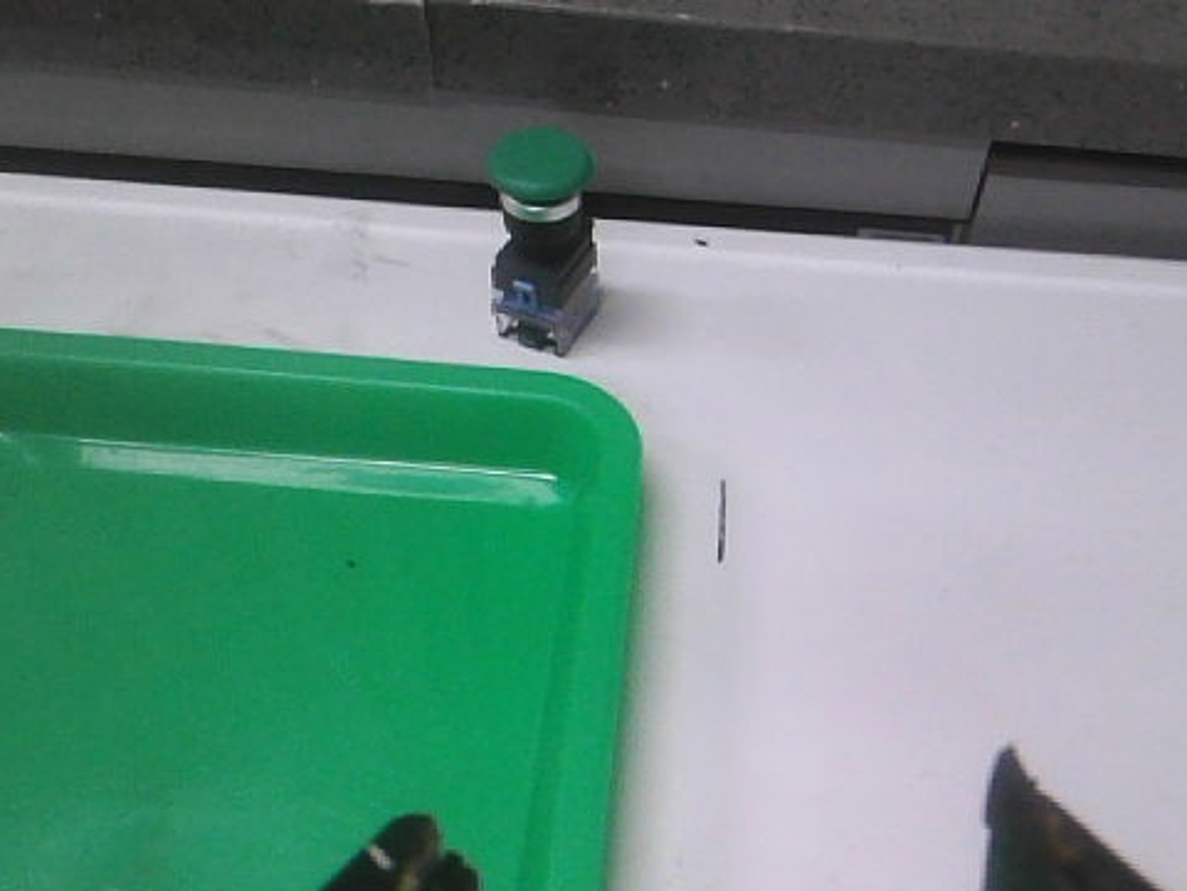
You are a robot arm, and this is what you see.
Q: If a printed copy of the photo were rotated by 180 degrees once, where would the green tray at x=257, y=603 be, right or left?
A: right
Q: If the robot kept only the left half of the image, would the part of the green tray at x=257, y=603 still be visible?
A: yes
